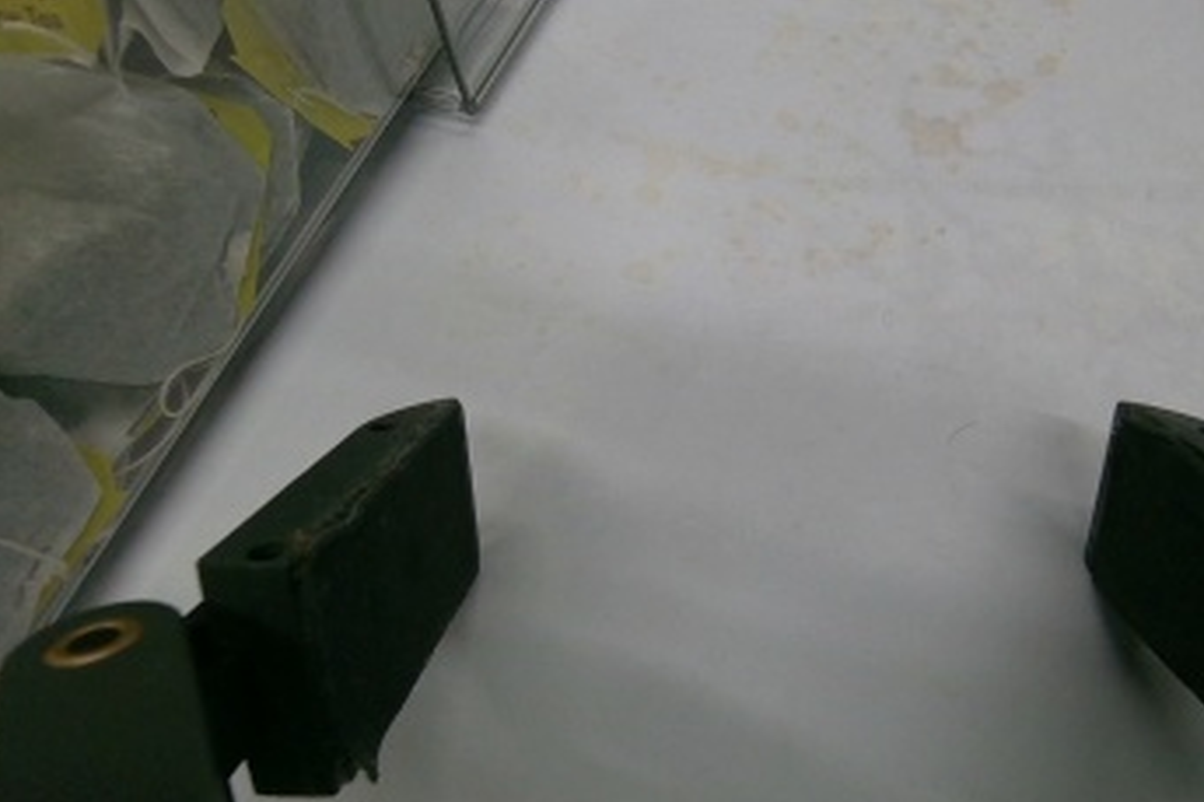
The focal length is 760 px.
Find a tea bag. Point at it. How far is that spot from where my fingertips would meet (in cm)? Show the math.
Where the fingertips would meet: pixel (776, 460), depth ≈ 11.2 cm
Tea bag: pixel (117, 180), depth ≈ 8.8 cm
Ahead = object depth - fingertip depth = 8.8 - 11.2 = -2.4 cm
Right of the fingertips ≈ -7.9 cm
Down from the fingertips ≈ -3.4 cm
Total distance = sqrt(ahead^2 + right^2 + down^2) = sqrt((-2.4)^2 + (-7.9)^2 + (-3.4)^2) = 8.9 cm
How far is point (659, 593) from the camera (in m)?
0.101
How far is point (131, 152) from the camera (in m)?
0.089
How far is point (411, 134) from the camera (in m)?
0.140
